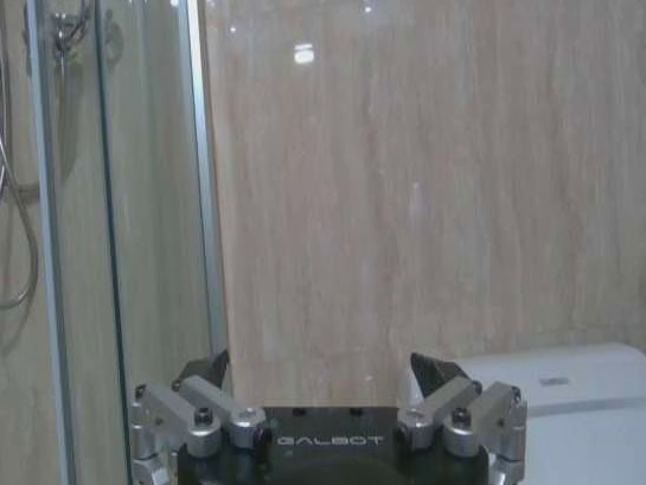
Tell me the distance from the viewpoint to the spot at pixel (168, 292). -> Approximately 0.711 m
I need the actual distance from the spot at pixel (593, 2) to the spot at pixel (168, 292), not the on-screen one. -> Approximately 1.021 m
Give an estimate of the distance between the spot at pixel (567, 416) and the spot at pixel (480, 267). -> Approximately 0.363 m
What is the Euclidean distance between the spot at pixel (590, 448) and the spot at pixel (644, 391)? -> Approximately 0.148 m
